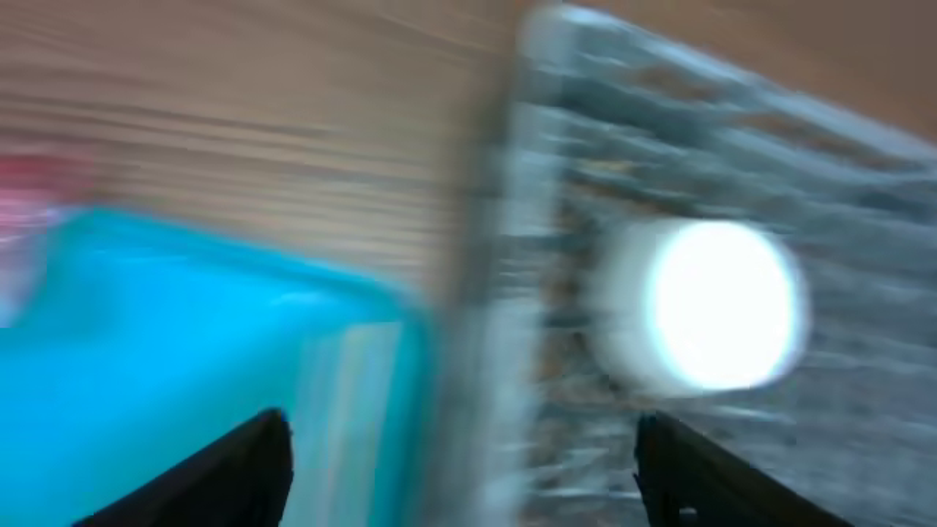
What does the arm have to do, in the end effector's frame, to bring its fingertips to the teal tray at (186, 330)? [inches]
left 6.2 inches, down 2.9 inches, forward 6.0 inches

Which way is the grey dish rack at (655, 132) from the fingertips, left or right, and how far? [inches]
right 5.4 inches

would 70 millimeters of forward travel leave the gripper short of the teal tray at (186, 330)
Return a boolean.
true

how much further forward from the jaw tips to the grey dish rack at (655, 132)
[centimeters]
28.5 centimeters

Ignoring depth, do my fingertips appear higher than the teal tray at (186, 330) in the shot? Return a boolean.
false

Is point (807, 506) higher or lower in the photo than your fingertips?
lower

